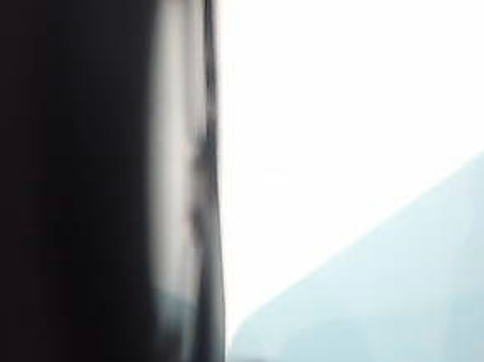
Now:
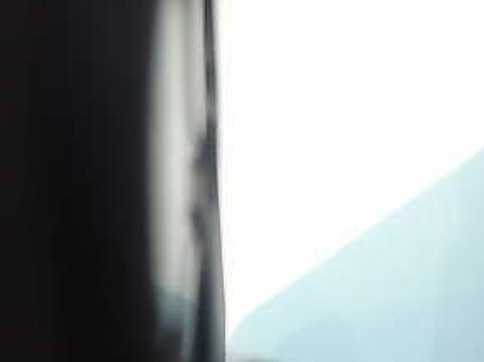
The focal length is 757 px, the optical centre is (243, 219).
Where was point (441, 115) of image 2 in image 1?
[452, 111]
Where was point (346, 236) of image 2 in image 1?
[355, 231]
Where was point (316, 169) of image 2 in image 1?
[324, 164]
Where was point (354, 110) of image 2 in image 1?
[364, 105]
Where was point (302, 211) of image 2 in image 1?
[310, 205]
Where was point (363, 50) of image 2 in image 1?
[373, 45]
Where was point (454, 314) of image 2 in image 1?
[465, 311]
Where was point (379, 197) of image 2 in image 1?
[389, 192]
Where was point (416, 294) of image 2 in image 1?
[426, 290]
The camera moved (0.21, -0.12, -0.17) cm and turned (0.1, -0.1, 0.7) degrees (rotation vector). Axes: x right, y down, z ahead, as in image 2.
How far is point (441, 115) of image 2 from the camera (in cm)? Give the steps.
In image 1: (452, 111)
Lens distortion: small
With the camera's turn undone = (452, 111) rotated by (-0.1, 0.1, -0.7) degrees = (452, 110)
Disparity in x = 452 - 441 = 11 px
Pixels from centre = 452 - 243 = 209 px
Depth = (focal length · move right - pixels from centre · move ahead) / disparity = (757 · 0.21 - 209 · (-0.17)) / 11 = (158.97 - (-35.53)) / 11 = 194.5 / 11 = 17.7 cm
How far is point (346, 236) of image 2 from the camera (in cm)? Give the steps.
In image 1: (355, 231)
Lens distortion: small
With the camera's turn undone = (355, 231) rotated by (-0.1, 0.1, -0.7) degrees = (356, 231)
Disparity in x = 356 - 346 = 10 px
Pixels from centre = 356 - 243 = 113 px
Depth = (focal length · move right - pixels from centre · move ahead) / disparity = (757 · 0.21 - 113 · (-0.17)) / 10 = (158.97 - (-19.21)) / 10 = 178.18 / 10 = 17.8 cm
